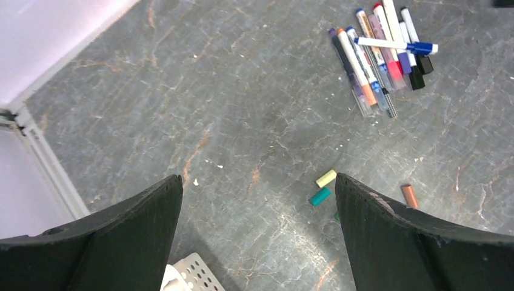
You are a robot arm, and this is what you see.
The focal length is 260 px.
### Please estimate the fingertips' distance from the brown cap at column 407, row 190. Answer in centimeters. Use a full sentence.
The straight-line distance between the gripper tips and the brown cap at column 407, row 190 is 29.4 cm.

